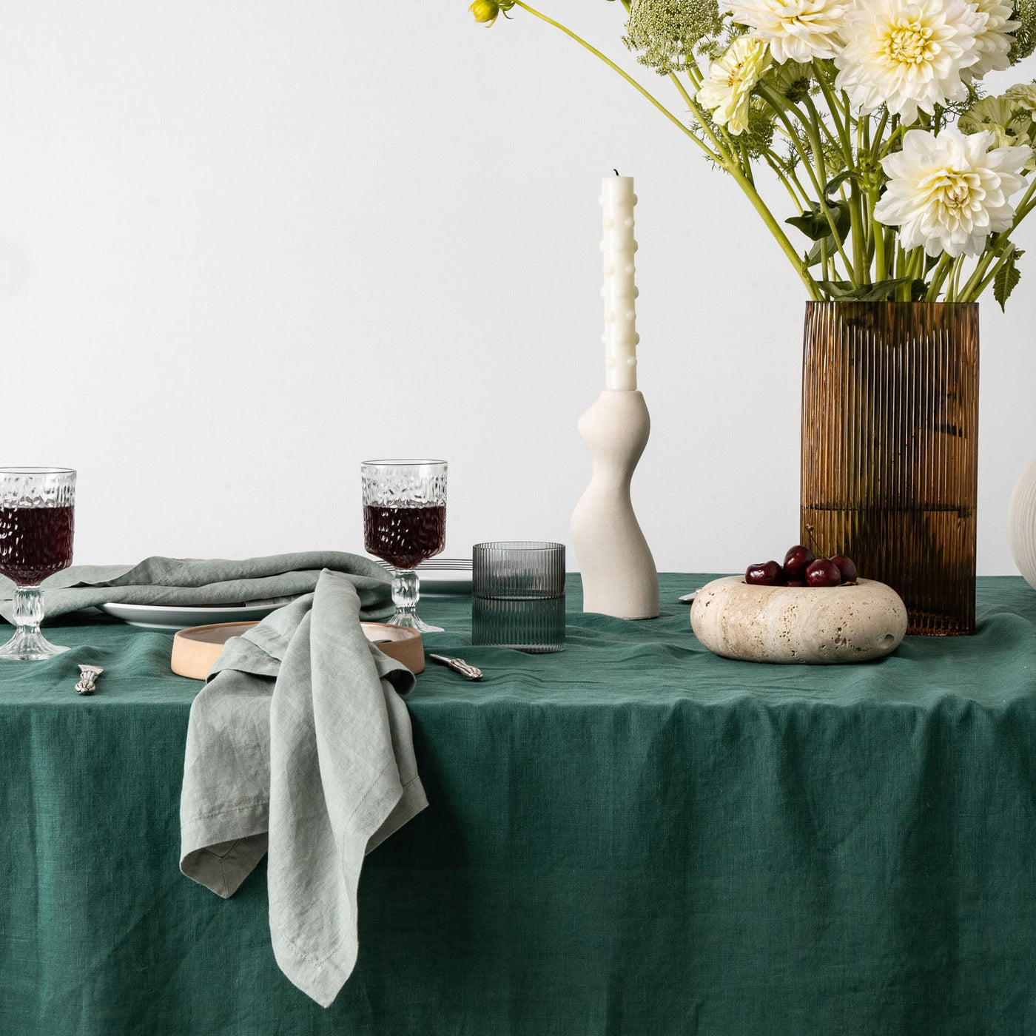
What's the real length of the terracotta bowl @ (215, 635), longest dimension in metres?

0.20 meters

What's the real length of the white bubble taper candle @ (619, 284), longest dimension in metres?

0.20 meters

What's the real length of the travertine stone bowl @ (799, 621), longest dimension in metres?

0.17 meters

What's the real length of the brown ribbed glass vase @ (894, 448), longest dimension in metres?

0.29 meters

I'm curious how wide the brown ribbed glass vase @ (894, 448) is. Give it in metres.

0.15 meters

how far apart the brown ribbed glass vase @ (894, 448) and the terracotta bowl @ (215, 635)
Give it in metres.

0.60 meters

